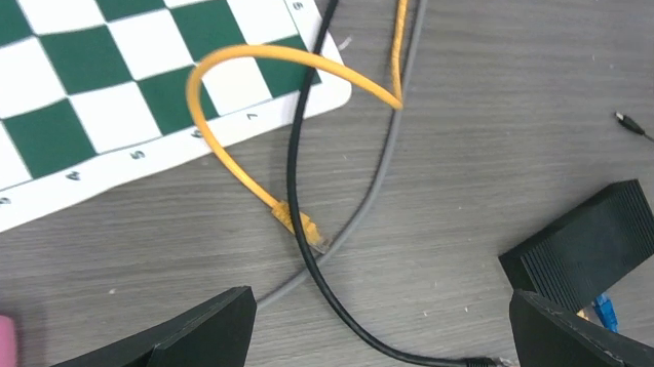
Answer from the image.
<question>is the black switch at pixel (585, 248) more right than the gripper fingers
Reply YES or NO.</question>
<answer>YES</answer>
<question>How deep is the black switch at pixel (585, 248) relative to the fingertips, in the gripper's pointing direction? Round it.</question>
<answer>14 cm</answer>
